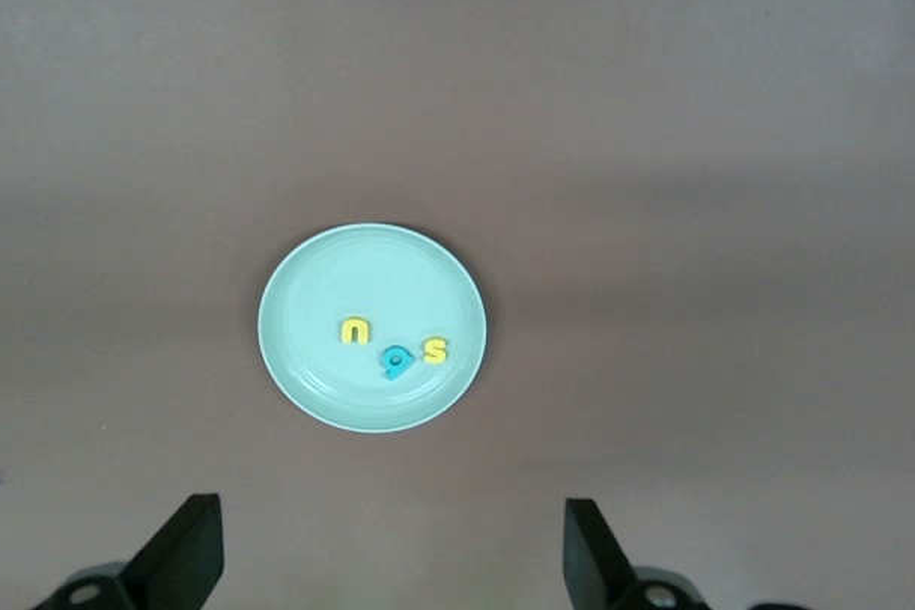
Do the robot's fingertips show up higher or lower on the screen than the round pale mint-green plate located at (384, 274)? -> lower
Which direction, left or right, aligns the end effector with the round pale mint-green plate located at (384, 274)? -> left
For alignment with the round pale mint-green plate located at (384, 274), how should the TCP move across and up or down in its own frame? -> 32 mm to the left, 40 mm up
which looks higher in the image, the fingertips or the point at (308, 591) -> the fingertips
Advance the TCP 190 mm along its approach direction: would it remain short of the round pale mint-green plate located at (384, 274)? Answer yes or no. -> yes
